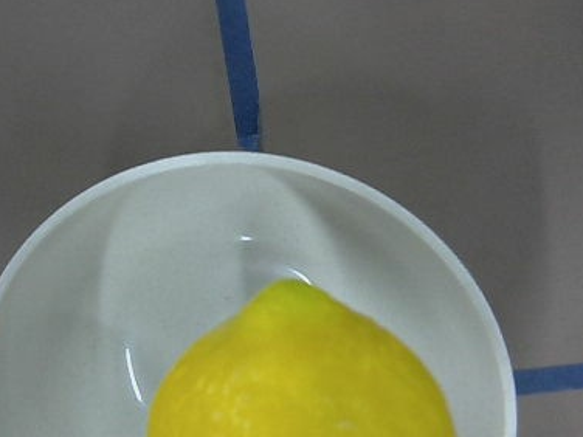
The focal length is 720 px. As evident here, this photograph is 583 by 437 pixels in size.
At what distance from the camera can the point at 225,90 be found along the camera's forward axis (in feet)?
0.808

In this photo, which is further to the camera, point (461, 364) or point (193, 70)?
point (193, 70)

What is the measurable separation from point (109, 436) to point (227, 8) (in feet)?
0.492

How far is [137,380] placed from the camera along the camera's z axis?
0.825ft

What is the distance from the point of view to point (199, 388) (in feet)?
0.394

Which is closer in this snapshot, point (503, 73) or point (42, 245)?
point (42, 245)

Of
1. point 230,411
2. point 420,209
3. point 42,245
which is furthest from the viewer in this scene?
point 420,209

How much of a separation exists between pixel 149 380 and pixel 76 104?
101 millimetres

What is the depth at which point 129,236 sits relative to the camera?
228mm

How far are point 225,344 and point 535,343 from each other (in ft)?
0.548

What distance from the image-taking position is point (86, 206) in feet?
0.616

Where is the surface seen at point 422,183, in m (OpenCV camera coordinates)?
(0.044, -0.012, 0.250)

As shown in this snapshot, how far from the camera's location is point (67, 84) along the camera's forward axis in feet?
0.811

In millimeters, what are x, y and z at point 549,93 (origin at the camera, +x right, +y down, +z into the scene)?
(84, -41, 244)

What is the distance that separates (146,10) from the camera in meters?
0.242

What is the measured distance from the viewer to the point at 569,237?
252 millimetres

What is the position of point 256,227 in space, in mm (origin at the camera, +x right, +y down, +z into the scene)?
(-12, 3, 245)

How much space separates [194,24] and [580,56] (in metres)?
0.126

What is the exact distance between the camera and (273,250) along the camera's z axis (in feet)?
0.817

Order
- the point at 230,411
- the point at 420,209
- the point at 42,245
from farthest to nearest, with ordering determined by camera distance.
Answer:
1. the point at 420,209
2. the point at 42,245
3. the point at 230,411

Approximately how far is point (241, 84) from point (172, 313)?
3.29 inches

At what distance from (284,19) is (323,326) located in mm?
144

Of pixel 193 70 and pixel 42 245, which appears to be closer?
pixel 42 245
